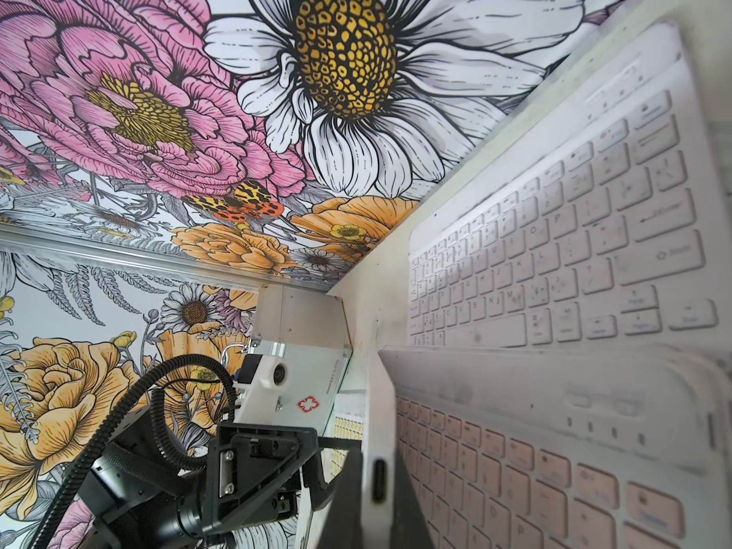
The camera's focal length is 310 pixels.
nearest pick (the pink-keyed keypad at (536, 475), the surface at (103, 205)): The pink-keyed keypad at (536, 475)
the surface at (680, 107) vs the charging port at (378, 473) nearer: The charging port at (378, 473)
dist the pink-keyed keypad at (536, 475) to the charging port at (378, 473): 9.1 cm
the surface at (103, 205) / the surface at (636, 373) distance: 68.0 cm
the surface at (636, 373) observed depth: 9.7 cm
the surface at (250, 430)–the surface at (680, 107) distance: 31.7 cm
